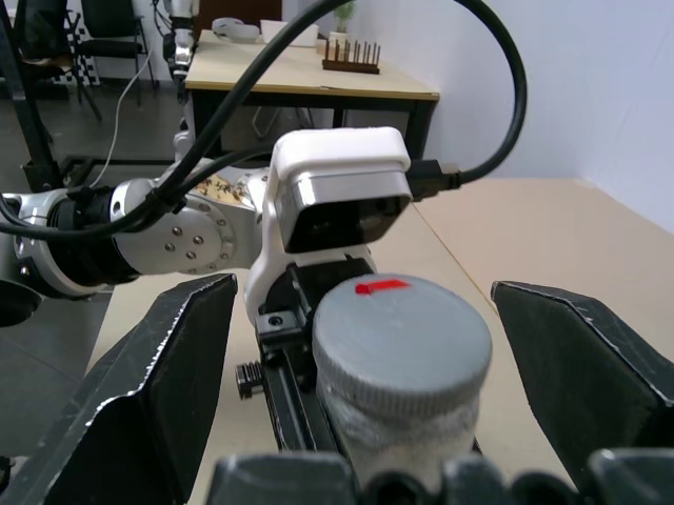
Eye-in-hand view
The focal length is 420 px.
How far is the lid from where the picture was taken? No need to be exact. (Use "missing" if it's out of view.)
Roughly 10 centimeters from the viewpoint.
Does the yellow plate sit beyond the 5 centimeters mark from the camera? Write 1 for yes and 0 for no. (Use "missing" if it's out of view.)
missing
